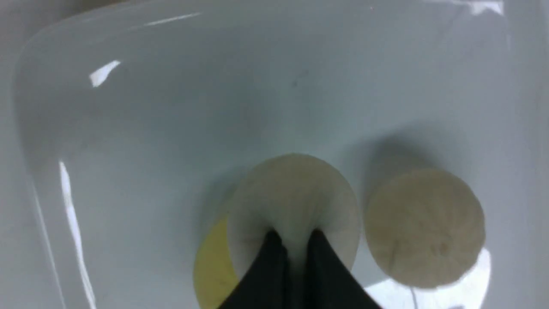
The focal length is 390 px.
[request] Camera distance of point (421, 186)? Use a full sentence.
[reply] In camera coordinates, point (421, 186) has a depth of 6.6 in.
[request] Quick one: point (501, 39) or point (428, 266), which is farther out from the camera? Use a full sentence.
[reply] Out of point (428, 266) and point (501, 39), the one further from the camera is point (501, 39).
[request] What distance separates point (396, 175) from the camera? Use a full sentence.
[reply] Point (396, 175) appears at a camera distance of 7.9 in.
[request] What's the camera depth reading for point (91, 286)? Use a full sentence.
[reply] Relative to the camera, point (91, 286) sits at a depth of 7.8 in.
[request] Estimate, in the real 3D scene, the distance from point (396, 175) to point (428, 266). Use a full sentence.
[reply] The distance from point (396, 175) to point (428, 266) is 2.0 in.
[request] is point (333, 281) behind point (126, 23) depth-wise
[reply] No
[request] What is the Euclidean distance between point (91, 286) and point (126, 23)? Use a full sentence.
[reply] Between point (91, 286) and point (126, 23), the distance is 5.1 in.
